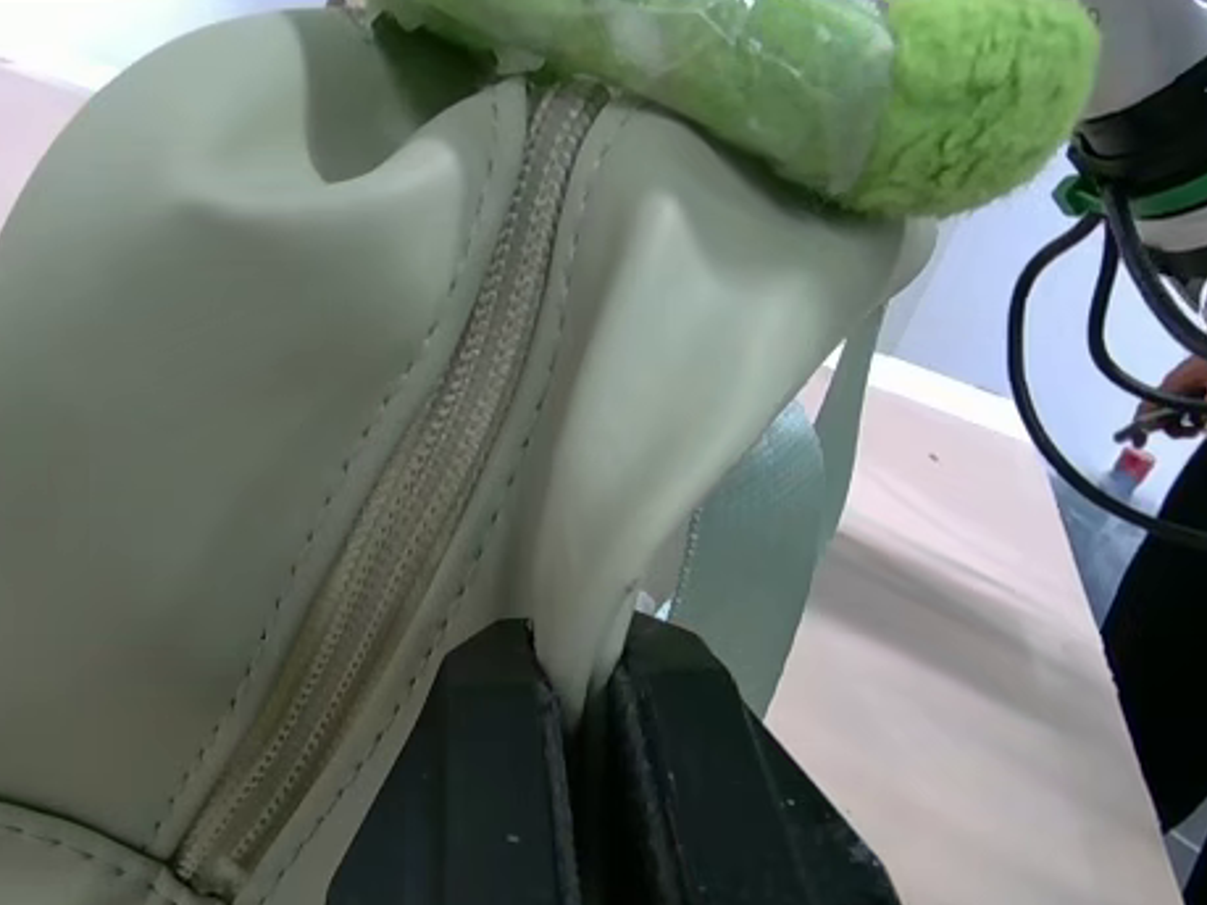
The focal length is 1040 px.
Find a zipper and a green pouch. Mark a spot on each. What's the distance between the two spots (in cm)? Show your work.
Zipper: at (390, 559), depth ≈ 10.3 cm
Green pouch: at (366, 343), depth ≈ 10.2 cm
Gap across the image ≈ 2.1 cm
Depth gap = 10.3 − 10.2 = 0.1 cm
Total distance = √(gap across the image² + depth gap²) = √(2.1² + 0.1²) = 2.1 cm
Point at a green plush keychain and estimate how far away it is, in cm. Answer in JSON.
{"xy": [921, 103], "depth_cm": 9.2}
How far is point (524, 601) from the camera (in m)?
0.10
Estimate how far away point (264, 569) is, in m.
0.11
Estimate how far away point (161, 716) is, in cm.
11.1
